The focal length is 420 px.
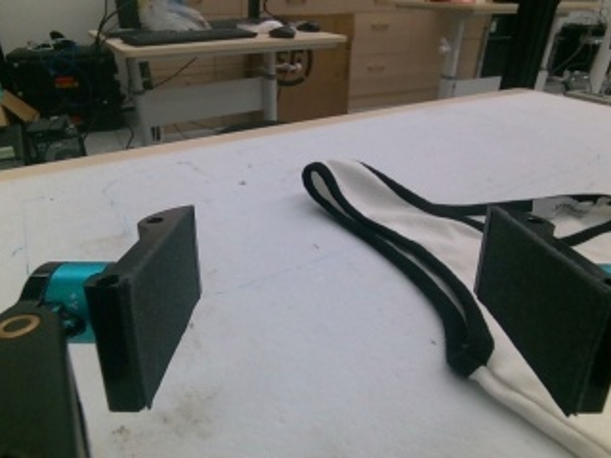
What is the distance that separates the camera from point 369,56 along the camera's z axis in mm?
2445

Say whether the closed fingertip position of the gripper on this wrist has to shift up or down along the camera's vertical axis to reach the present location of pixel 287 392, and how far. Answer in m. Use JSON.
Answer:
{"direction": "down", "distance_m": 0.055}

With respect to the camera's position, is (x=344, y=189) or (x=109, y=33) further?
(x=109, y=33)

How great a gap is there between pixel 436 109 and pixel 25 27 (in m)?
2.461

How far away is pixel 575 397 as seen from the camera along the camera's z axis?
0.243 feet

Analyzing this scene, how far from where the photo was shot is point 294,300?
0.667 ft

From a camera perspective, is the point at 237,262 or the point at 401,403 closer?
the point at 401,403

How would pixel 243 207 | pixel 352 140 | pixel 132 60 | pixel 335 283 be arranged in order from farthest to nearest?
pixel 132 60 → pixel 352 140 → pixel 243 207 → pixel 335 283

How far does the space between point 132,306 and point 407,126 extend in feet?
1.413

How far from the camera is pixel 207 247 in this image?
0.243 metres

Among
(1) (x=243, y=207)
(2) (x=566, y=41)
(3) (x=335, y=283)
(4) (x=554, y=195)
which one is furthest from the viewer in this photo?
(2) (x=566, y=41)

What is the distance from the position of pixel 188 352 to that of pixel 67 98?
7.953 ft

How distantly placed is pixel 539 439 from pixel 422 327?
61mm

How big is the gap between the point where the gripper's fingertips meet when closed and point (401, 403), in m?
0.076

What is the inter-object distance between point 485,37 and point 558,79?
38.29 inches

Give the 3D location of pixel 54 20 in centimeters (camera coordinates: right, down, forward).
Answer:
(-133.9, -111.6, 218.2)

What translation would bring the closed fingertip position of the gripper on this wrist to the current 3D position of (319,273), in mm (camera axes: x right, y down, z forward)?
(-1, 17, 109)

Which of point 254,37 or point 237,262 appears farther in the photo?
point 254,37

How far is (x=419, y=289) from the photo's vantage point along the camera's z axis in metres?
0.213

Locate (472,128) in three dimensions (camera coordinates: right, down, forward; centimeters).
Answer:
(18.4, -11.0, 45.7)

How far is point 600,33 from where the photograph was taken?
265.2 centimetres

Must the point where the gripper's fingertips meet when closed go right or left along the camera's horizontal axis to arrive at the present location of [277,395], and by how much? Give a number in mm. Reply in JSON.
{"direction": "left", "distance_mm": 19}

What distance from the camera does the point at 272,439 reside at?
14.1cm

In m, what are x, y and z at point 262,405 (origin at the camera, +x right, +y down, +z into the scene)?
(-0.016, 0.065, 0.153)

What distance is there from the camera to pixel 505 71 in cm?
129.5

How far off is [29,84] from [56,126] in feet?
3.126

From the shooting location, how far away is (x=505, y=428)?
147 mm
